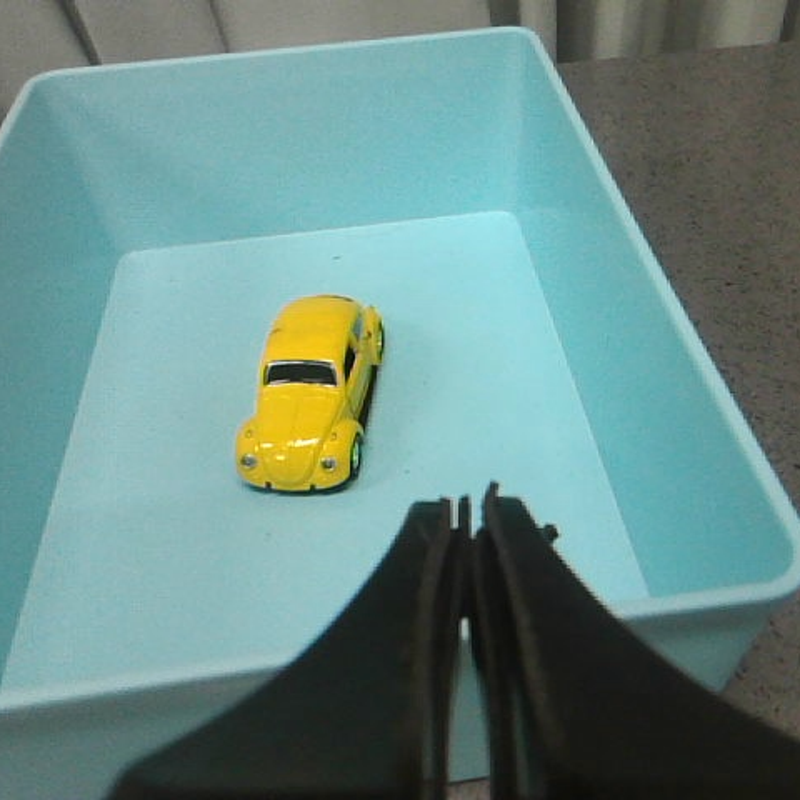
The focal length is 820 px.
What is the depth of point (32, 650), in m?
0.280
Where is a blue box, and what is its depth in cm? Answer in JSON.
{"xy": [150, 207], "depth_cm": 43.2}
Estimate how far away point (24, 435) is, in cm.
31.4
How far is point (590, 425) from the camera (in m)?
0.346
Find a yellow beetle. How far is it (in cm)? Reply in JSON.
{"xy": [302, 442], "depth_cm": 31.4}
